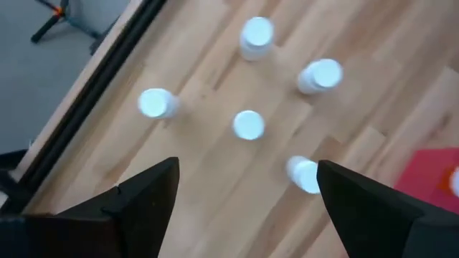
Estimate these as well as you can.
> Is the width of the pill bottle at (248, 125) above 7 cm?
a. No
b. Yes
a
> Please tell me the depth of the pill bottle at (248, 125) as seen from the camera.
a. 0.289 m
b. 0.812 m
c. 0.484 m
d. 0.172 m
a
